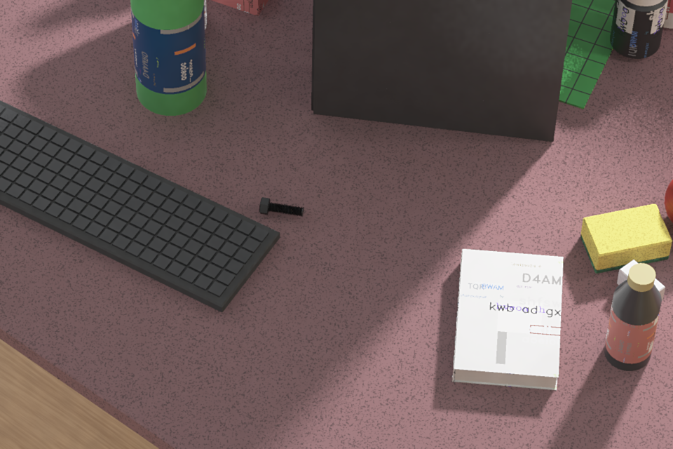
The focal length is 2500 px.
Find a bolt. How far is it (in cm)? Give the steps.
Position in the image: (278, 208)
Edge pixels: (259, 205), (303, 211)
Size in the image = sqrt((303 - 259)^2 + (211 - 205)^2) = 44 px
Real size ≈ 5.3 cm
Distance from the camera = focal length * real size / size in the image = 2500 * 5.3 / 44 = 301.1 cm
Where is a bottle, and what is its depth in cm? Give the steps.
Position in the image: (633, 320)
Edge pixels: (611, 312), (657, 321)
Size in the image = sqrt((657 - 611)^2 + (321 - 312)^2) = 47 px
Real size ≈ 5.2 cm
Distance from the camera = focal length * real size / size in the image = 2500 * 5.2 / 47 = 276.6 cm
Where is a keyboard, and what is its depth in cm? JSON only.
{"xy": [127, 211], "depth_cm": 298.5}
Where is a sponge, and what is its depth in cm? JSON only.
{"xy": [625, 238], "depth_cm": 294.9}
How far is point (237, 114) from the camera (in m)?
3.106
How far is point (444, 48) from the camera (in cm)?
298.1
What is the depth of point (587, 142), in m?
3.089
